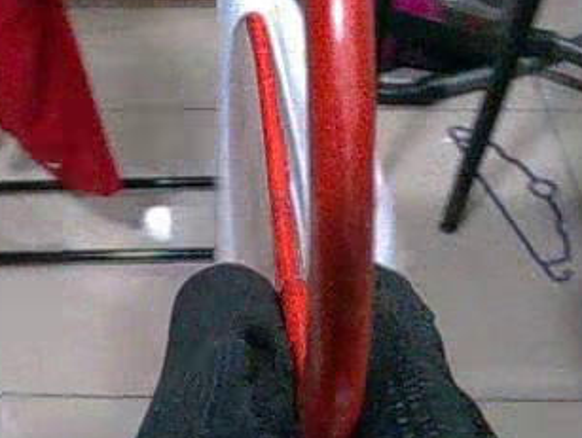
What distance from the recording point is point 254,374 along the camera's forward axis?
0.068m

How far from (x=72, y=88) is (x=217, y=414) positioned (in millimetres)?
775

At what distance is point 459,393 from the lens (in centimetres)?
6.8

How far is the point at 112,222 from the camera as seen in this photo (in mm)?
1092

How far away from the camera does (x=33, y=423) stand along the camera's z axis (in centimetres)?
89.7

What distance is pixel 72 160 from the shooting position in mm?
878

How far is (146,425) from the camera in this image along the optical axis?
2.60 inches

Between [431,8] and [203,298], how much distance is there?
3.933 feet

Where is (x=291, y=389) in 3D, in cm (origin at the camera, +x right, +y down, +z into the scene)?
(0.0, 1.5, 6.9)

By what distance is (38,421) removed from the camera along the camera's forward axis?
899 millimetres

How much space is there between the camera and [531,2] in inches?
31.73

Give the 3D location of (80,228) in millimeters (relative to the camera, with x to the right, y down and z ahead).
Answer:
(-305, 13, 1087)

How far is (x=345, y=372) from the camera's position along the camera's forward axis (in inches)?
2.37

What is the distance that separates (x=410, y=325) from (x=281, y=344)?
0.012 metres

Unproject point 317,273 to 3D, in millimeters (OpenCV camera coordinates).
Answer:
(2, 4, 58)
